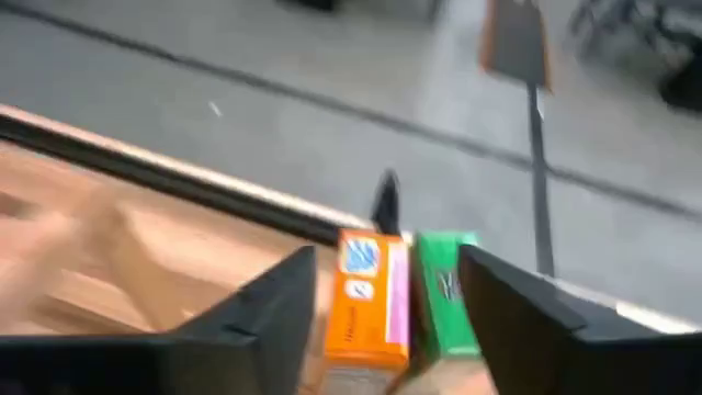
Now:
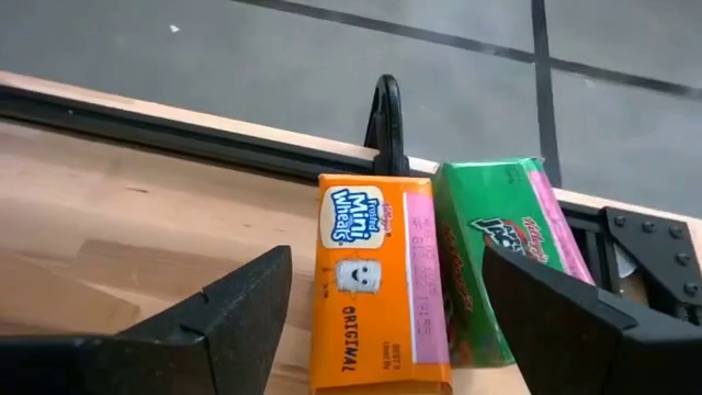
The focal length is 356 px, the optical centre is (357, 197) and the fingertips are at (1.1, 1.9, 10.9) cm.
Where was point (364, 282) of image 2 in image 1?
[362, 294]
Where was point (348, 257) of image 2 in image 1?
[354, 279]
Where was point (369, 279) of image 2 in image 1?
[365, 292]
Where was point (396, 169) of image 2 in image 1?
[390, 234]
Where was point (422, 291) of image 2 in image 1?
[396, 302]
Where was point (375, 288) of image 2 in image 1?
[368, 298]
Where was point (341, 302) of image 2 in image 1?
[347, 303]
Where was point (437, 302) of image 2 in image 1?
[404, 310]
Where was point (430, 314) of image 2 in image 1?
[399, 316]
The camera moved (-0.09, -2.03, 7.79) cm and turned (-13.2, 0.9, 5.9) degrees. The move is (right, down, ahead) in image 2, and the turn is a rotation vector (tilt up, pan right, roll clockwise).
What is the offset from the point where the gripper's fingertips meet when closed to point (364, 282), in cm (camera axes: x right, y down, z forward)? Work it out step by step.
Same point in image 1: (362, 294)
Lens distortion: small
With the camera's turn undone = (362, 294) rotated by (13.2, -0.9, -5.9) degrees = (362, 209)
Disparity in y = 209 - 282 = -73 px
Pixels from centre = 209 - 197 = 12 px
Depth = (focal length * move down - pixels from centre * move ahead) / disparity = (356 * (-2.03) - 12 * 7.79) / (-73) = (-722.68 - 93.48) / (-73) = -816.16 / (-73) = 11.2 cm
Right of the camera = (x - centre x) * depth / focal length = (364 - 357) * 11.2 / 356 = 0.2 cm
Down from the camera = (y - centre y) * depth / focal length = (282 - 197) * 11.2 / 356 = 2.7 cm
Offset = (right, down, depth) - fingertips = (0.2, 2.7, 11.2) - (1.1, 1.9, 10.9) = (-0.9, 0.8, 0.3) cm
Between the fingers? yes
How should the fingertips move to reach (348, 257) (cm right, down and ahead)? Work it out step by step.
Same point in image 1: (354, 279)
Lens distortion: small
With the camera's turn undone = (354, 279) rotated by (13.2, -0.9, -5.9) degrees = (353, 196)
Disparity in y = 196 - 257 = -61 px
Pixels from centre = 196 - 197 = -1 px
Depth = (focal length * move down - pixels from centre * move ahead) / disparity = (356 * (-2.03) - (-1) * 7.79) / (-61) = (-722.68 - (-7.79)) / (-61) = -714.89 / (-61) = 11.7 cm
Right of the camera = (x - centre x) * depth / focal length = (348 - 357) * 11.7 / 356 = -0.3 cm
Down from the camera = (y - centre y) * depth / focal length = (257 - 197) * 11.7 / 356 = 2.0 cm
Offset = (right, down, depth) - fingertips = (-0.3, 2.0, 11.7) - (1.1, 1.9, 10.9) = (-1.4, 0.1, 0.8) cm
Between the fingers? maybe
